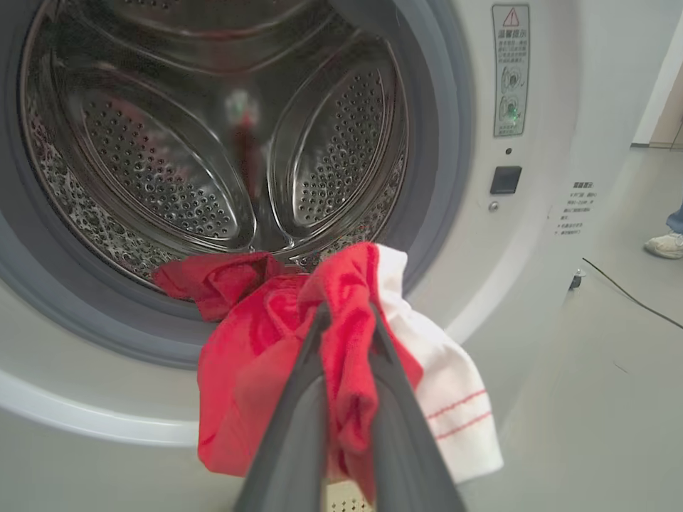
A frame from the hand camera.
> Depth reading at the spot at pixel [544, 141] (meters)?
0.239 m
> What distance separates the spot at pixel [532, 130] from the spot at pixel [1, 80] (meters)?
0.331 m
> Looking at this photo, what's the depth of the spot at pixel [1, 80] (meters)?
0.192 m
